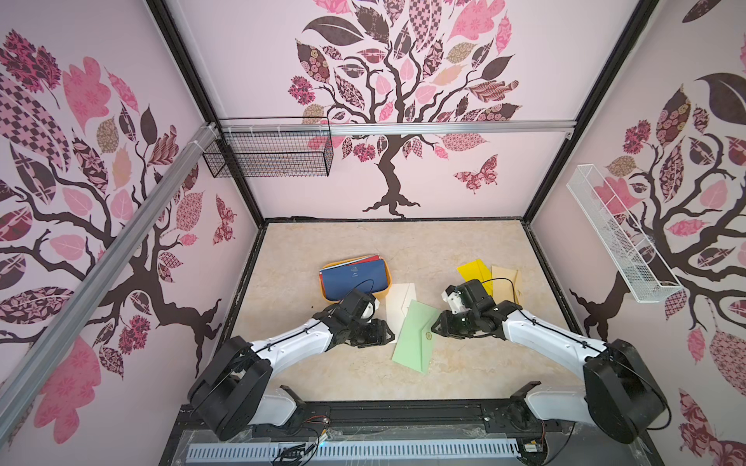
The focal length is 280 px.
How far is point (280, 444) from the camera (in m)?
0.729
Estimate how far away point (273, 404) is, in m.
0.561
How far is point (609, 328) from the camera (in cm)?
85.0
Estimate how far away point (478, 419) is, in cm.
76.1
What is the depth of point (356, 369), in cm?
84.5
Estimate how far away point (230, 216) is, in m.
1.051
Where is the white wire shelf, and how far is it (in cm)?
(615, 232), 82.1 cm
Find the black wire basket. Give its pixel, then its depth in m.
(226, 157), 1.000 m
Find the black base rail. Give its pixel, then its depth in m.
(488, 420), 0.744 m
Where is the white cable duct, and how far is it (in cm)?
(301, 453), 68.8 cm
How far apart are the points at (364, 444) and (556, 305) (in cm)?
76.1
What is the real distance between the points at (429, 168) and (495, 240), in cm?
41.3
